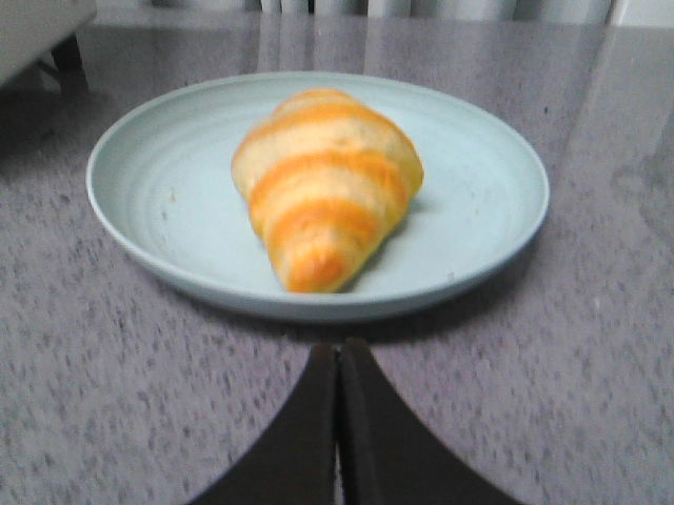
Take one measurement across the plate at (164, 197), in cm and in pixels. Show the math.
Physical size ≈ 18.7 cm
Edge pixels: (88, 196), (548, 196)
Apparent size = 548 - 88 = 460 px
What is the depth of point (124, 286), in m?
0.203
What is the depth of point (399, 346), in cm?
18.6
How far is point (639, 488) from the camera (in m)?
0.148
